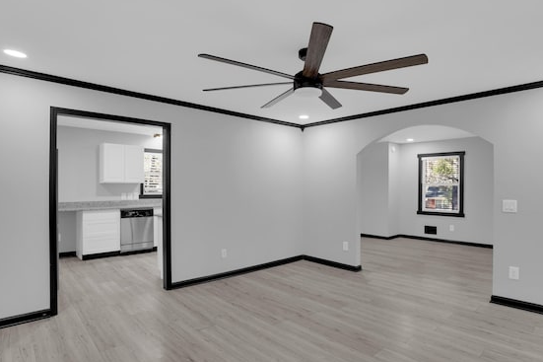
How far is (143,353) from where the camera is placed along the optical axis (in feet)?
8.40

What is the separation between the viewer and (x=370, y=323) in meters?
3.04

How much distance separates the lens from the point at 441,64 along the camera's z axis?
2865 mm

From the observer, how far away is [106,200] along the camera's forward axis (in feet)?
21.1

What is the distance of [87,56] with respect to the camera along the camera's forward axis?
2.84 metres

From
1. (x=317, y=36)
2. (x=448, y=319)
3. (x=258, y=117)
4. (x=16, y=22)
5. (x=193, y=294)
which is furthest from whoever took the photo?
(x=258, y=117)

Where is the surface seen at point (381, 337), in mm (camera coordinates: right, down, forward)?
(995, 1410, 2732)

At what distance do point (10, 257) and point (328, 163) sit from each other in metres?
4.24

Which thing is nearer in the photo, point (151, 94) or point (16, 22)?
point (16, 22)

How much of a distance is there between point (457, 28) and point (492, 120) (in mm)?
1893

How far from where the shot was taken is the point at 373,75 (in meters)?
3.16

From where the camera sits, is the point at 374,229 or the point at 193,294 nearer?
the point at 193,294

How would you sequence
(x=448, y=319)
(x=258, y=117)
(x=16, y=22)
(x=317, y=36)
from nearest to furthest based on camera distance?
1. (x=317, y=36)
2. (x=16, y=22)
3. (x=448, y=319)
4. (x=258, y=117)

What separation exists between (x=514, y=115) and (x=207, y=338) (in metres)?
3.98

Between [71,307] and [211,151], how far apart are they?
2487mm

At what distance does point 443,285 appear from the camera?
4143 millimetres

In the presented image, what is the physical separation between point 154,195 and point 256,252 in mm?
3319

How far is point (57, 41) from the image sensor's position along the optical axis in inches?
101

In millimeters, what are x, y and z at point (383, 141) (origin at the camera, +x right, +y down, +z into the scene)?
(2773, -964, 7604)

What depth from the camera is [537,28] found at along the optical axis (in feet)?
7.11

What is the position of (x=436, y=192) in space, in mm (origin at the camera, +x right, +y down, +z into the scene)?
(4056, 294, 7507)

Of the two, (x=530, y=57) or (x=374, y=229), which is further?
(x=374, y=229)

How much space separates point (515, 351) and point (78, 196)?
6973 mm
